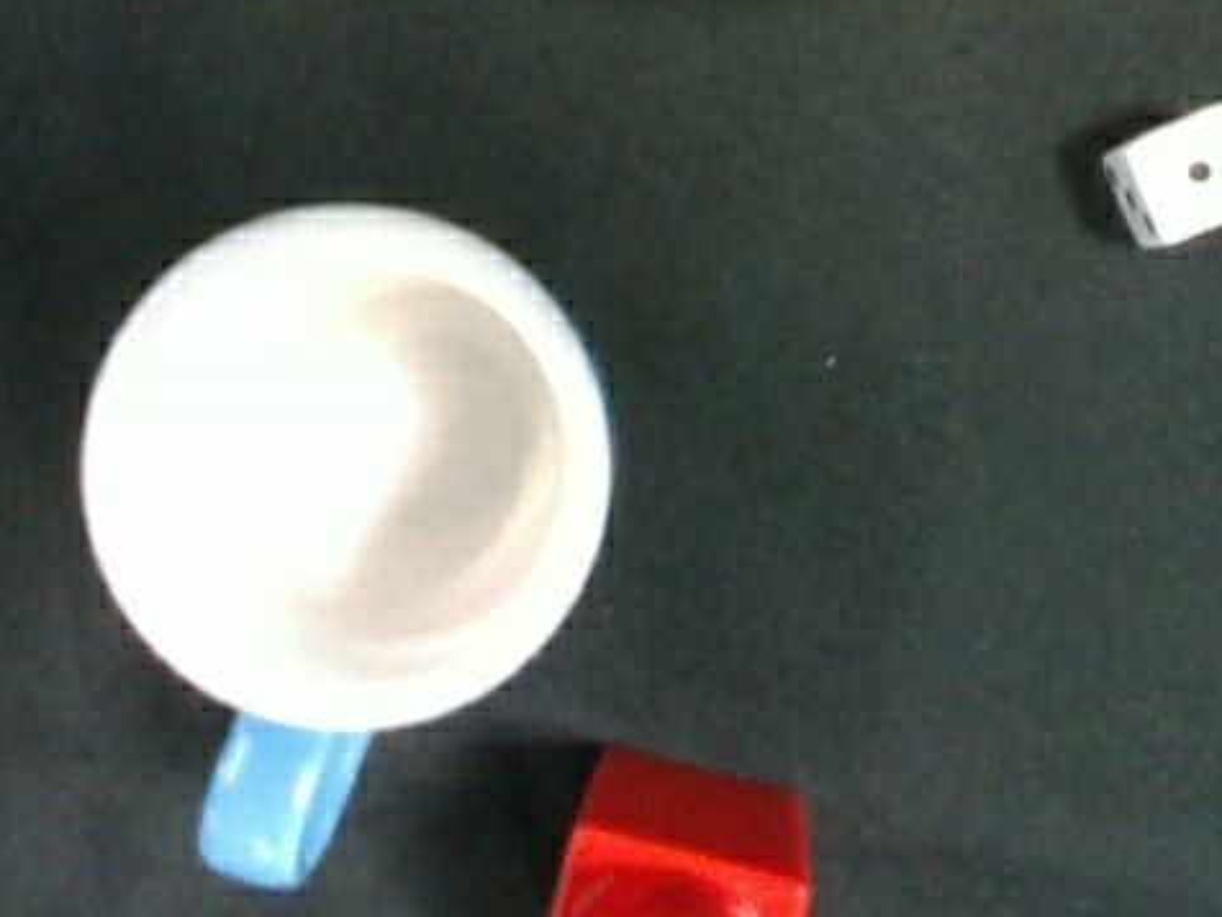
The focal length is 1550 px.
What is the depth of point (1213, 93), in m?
0.236
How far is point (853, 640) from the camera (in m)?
0.237
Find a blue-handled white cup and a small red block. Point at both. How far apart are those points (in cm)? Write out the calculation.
Blue-handled white cup: at (345, 468), depth ≈ 22.6 cm
Small red block: at (686, 846), depth ≈ 20.3 cm
Gap in the image plane ≈ 6.8 cm
Depth gap = 22.6 − 20.3 = 2.3 cm
Distance = √(gap in the image plane² + depth gap²) = √(6.8² + 2.3²) = 7.2 cm
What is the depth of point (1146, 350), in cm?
23.6
